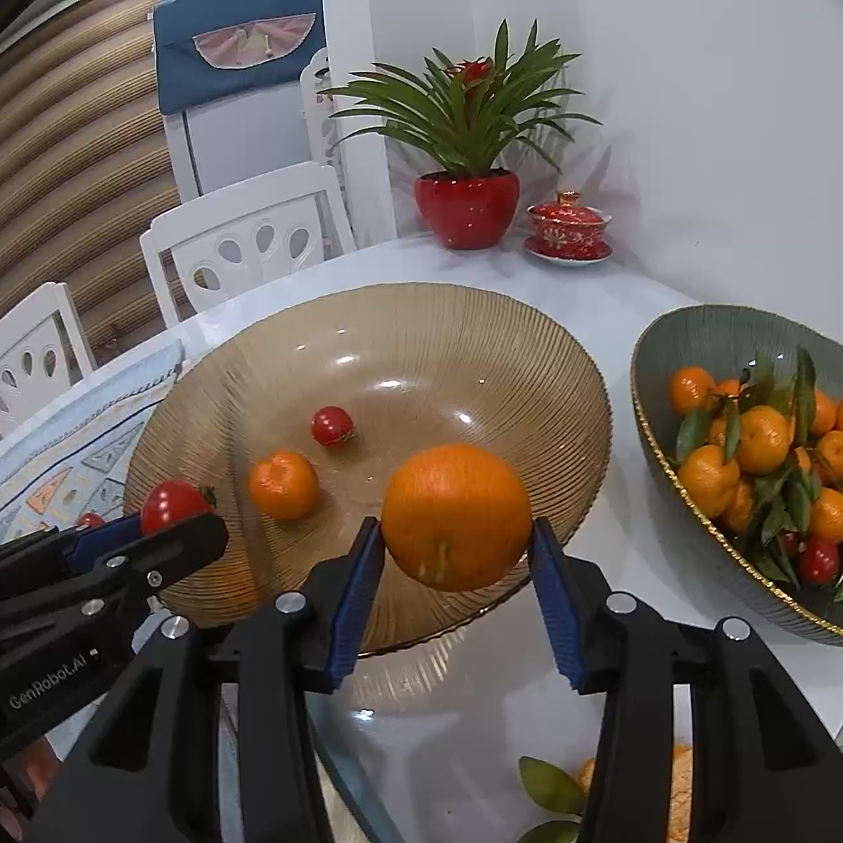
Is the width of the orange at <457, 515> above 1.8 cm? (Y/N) Y
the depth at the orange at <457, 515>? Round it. Close to 0.10 m.
